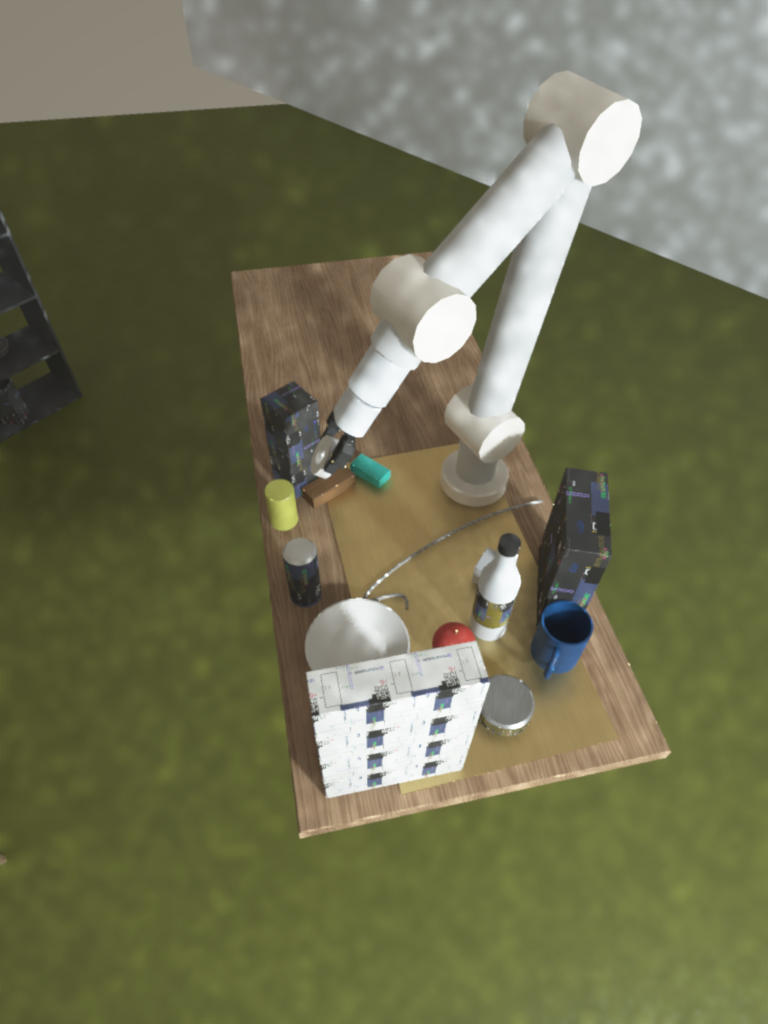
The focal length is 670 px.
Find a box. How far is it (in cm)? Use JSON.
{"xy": [575, 540], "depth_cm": 94.6}
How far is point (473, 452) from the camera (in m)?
1.162
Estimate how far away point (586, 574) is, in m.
0.974
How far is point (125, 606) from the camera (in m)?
2.116
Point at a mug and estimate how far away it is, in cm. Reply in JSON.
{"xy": [564, 628], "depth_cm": 108.2}
